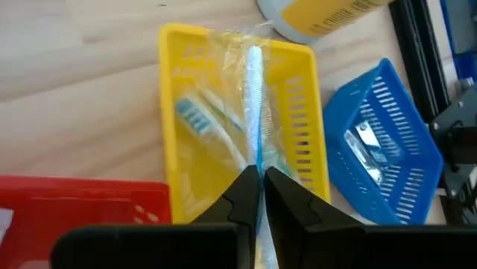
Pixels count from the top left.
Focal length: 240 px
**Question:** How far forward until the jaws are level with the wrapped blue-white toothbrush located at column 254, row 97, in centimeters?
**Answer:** 1.6 centimeters

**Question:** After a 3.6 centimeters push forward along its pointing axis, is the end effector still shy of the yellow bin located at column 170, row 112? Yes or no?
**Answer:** No

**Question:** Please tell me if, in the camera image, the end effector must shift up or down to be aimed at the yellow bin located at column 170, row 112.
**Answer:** Up

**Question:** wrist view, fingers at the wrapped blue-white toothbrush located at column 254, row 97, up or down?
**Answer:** Up

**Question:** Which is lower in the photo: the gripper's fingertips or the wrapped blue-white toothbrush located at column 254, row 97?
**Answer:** The gripper's fingertips

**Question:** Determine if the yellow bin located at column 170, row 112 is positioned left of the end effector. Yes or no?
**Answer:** Yes

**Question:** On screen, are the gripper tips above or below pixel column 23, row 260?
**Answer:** Above

